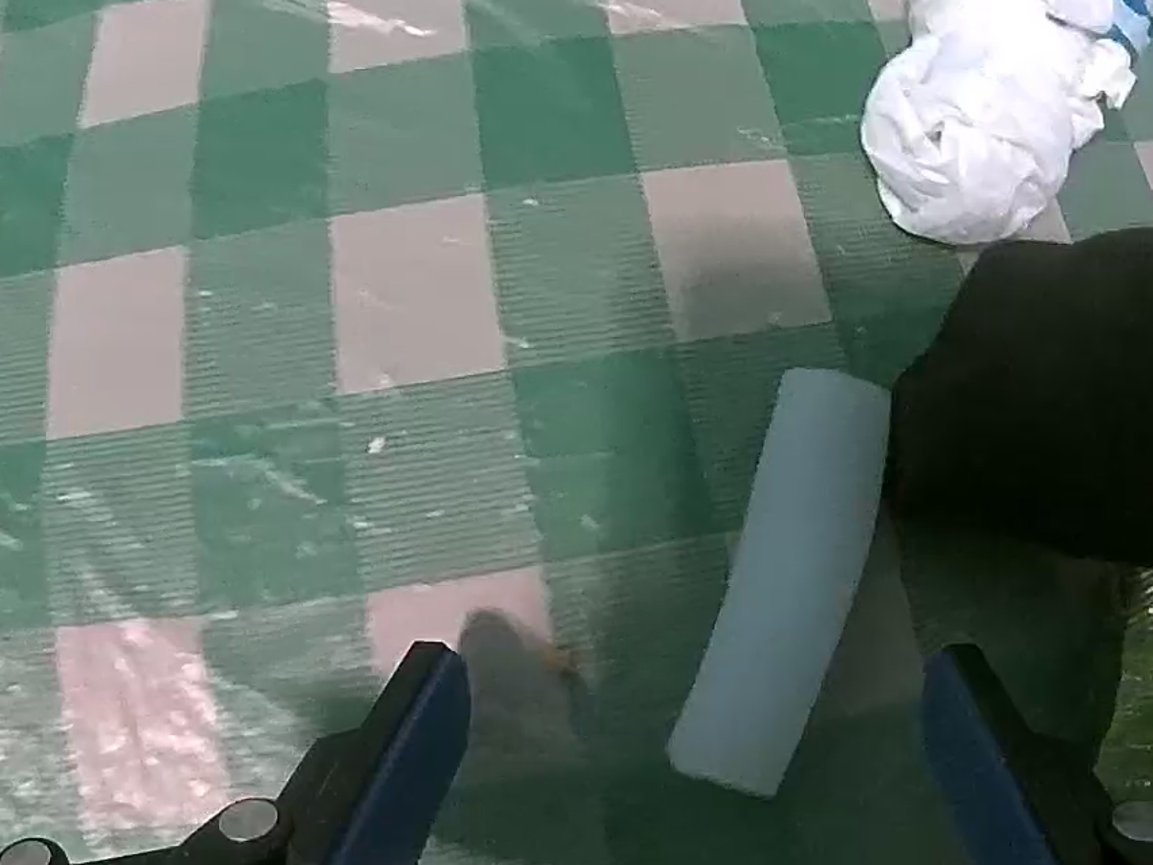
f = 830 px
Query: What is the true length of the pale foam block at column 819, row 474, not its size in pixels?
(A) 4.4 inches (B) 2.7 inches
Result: (B) 2.7 inches
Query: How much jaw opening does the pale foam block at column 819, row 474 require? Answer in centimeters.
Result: 2.0 centimeters
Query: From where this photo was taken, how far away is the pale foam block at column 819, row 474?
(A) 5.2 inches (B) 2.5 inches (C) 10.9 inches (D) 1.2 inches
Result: (A) 5.2 inches
